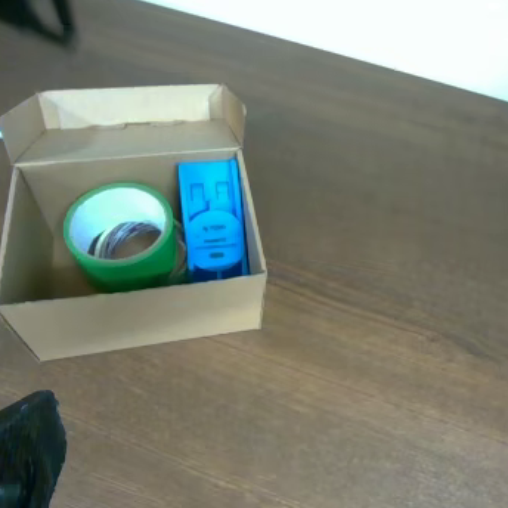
1. Does the left half of the photo contain less or more of the green tape roll than the right half?
(A) more
(B) less
A
2. Should someone who says the green tape roll appears right of the gripper in the wrist camera view be corrected?
(A) no
(B) yes
B
